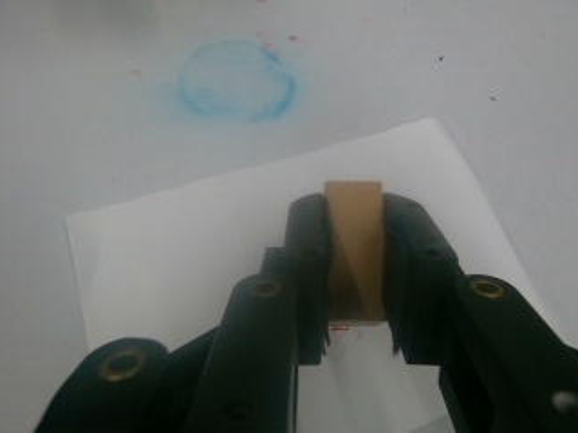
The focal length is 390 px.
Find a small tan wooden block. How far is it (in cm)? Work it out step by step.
Location: (354, 197)
Edge pixels: (353, 182), (359, 323)
Size in the image = √((359 − 353)² + (323 − 182)²) = 141 px
Physical size ≈ 3.6 cm
Distance = focal length × physical size / size in the image = 390 × 3.6 / 141 = 10.0 cm
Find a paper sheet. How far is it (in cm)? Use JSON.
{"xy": [165, 248], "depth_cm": 13.4}
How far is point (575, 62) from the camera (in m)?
0.198
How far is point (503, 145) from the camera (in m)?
0.170
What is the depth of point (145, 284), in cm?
12.8
